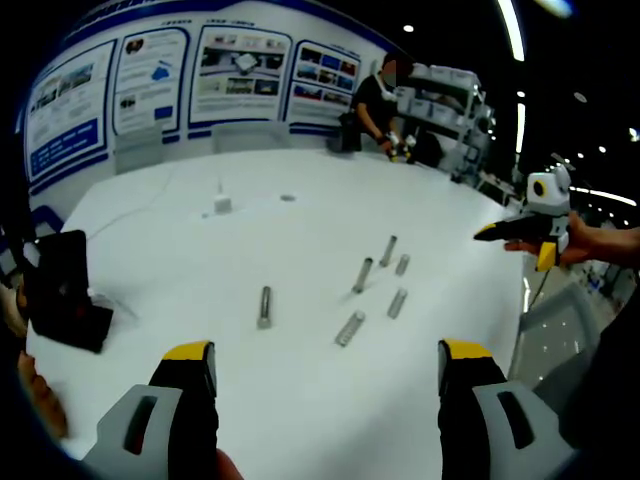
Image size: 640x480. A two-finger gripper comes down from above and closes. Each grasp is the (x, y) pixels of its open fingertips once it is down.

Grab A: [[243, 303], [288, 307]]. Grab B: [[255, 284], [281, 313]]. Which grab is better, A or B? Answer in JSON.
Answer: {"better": "A", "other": "slips"}

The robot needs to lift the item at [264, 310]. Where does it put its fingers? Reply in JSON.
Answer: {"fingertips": [[252, 304], [279, 307]]}

